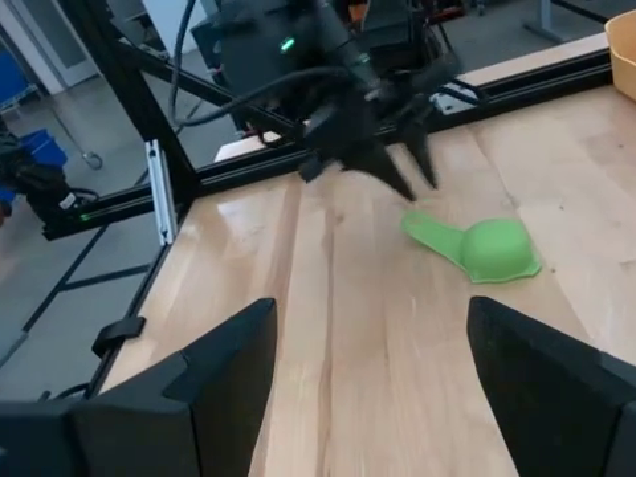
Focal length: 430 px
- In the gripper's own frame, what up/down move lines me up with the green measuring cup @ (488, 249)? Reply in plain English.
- Move the gripper 7.7 cm down.
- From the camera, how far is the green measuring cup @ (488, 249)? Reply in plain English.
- 36.0 cm, roughly.
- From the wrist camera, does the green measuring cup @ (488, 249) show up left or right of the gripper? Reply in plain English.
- Pretty sure it's right.
